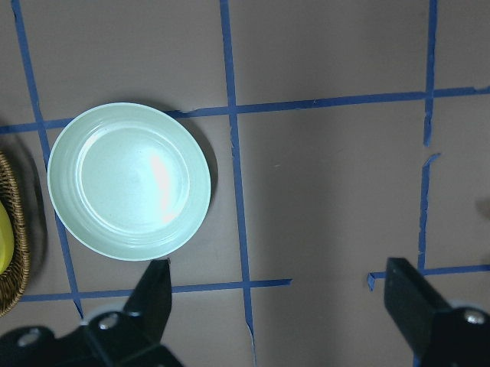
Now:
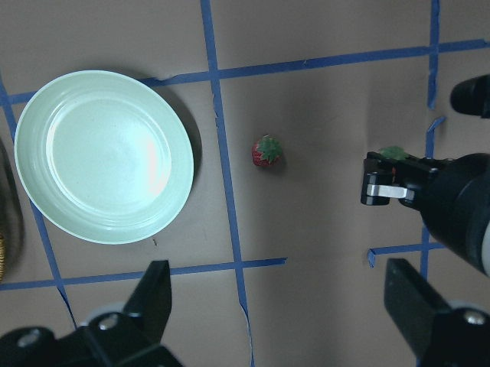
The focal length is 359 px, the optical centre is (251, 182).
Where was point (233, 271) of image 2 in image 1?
[241, 290]
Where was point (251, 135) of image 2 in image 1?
[263, 164]
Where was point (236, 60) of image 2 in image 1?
[252, 98]
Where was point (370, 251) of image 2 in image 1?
[369, 275]
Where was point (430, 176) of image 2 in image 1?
moved
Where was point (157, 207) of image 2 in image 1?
[174, 227]
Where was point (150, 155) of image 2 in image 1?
[170, 179]
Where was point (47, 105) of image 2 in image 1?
[80, 131]
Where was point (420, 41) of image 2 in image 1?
[417, 87]
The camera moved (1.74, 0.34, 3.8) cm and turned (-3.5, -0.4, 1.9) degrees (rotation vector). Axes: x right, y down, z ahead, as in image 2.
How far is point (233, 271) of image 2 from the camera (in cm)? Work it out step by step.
Same point in image 1: (241, 290)
Lens distortion: small
Corrected for the turn = (241, 290) rotated by (3.5, 0.4, -1.9) degrees = (247, 267)
Shift in x = 247 - 233 = 14 px
Pixels from centre = 247 - 251 = -4 px
Depth = (focal length × move right - pixels from centre × move ahead) / shift = (359 × 1.74 - (-4) × 3.8) / 14 = (624.66 - (-15.2)) / 14 = 639.86 / 14 = 45.7 cm
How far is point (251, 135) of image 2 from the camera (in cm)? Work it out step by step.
Same point in image 1: (263, 164)
Lens distortion: small
Corrected for the turn = (263, 164) rotated by (3.5, 0.4, -1.9) degrees = (265, 141)
Shift in x = 265 - 251 = 14 px
Pixels from centre = 265 - 251 = 14 px
Depth = (focal length × move right - pixels from centre × move ahead) / shift = (359 × 1.74 - 14 × 3.8) / 14 = (624.66 - 53.2) / 14 = 571.46 / 14 = 40.8 cm
